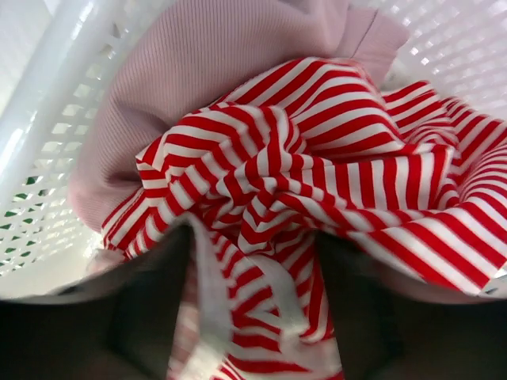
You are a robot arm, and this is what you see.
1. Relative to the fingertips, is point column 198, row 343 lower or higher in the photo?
Lower
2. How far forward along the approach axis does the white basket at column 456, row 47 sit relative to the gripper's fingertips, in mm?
Roughly 106 mm
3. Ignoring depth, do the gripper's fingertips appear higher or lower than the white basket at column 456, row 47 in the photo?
Lower
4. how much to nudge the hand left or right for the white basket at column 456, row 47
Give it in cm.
Right by 12.4 cm
